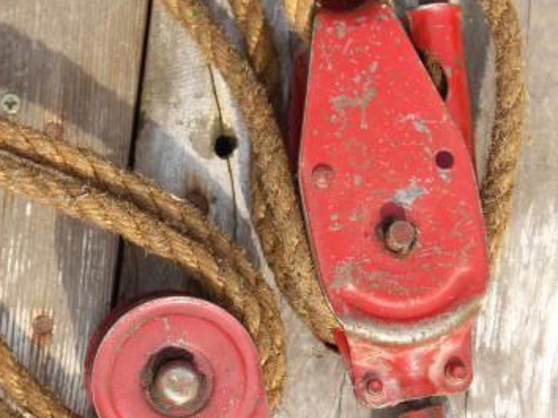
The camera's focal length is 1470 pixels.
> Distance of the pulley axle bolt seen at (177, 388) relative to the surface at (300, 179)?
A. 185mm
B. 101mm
B.
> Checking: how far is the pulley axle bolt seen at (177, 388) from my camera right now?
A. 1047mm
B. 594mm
B.
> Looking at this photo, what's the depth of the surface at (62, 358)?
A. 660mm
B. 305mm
A.
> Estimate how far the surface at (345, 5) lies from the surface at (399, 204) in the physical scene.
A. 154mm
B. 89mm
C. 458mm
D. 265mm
B.
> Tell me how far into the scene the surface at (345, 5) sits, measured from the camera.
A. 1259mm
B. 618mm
B.
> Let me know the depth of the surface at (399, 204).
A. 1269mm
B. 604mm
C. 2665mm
B.
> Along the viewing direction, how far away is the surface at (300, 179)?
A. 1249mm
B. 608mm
B.
